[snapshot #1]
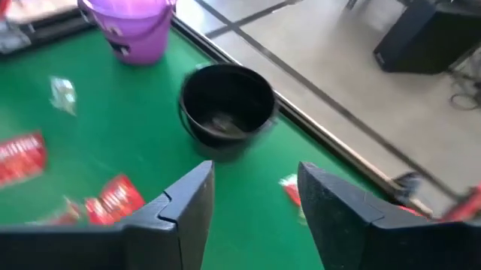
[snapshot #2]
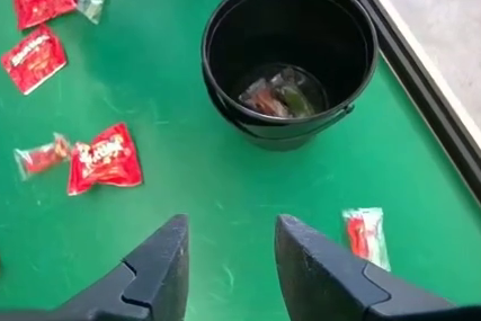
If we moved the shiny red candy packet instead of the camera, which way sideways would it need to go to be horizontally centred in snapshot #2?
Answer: Right.
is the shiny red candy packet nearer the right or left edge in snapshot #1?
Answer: Left.
